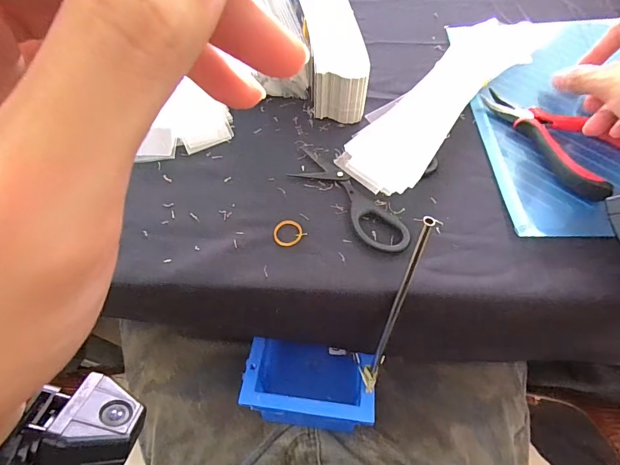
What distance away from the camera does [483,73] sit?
0.35 m

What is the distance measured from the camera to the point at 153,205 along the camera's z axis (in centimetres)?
29.9

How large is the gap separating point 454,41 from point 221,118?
23.7 centimetres

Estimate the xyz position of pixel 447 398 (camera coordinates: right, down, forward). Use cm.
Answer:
(14.1, 17.1, 41.1)

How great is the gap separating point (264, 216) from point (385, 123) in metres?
0.13

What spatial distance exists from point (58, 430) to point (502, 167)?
0.32 metres

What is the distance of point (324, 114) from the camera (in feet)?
1.10

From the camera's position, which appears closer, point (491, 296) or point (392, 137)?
point (491, 296)

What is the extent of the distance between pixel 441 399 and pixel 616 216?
249 millimetres

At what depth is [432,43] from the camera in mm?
389

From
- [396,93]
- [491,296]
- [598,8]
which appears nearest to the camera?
[491,296]

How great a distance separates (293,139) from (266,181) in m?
0.05

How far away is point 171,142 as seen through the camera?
32.8 cm

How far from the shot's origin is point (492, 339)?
1.395ft

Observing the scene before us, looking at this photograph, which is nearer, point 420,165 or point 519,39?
point 420,165

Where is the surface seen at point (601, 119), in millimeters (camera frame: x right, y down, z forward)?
(213, -83, 298)

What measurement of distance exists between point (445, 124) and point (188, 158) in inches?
8.54

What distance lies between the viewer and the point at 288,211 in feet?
0.97

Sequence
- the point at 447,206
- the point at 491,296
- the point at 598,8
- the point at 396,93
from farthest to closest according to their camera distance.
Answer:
the point at 598,8 → the point at 396,93 → the point at 447,206 → the point at 491,296

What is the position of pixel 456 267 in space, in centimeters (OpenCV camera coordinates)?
(10.0, 2.4, 27.2)

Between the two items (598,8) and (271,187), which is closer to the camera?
(271,187)

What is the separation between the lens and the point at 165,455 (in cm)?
40.9

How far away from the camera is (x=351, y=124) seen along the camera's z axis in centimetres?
33.6
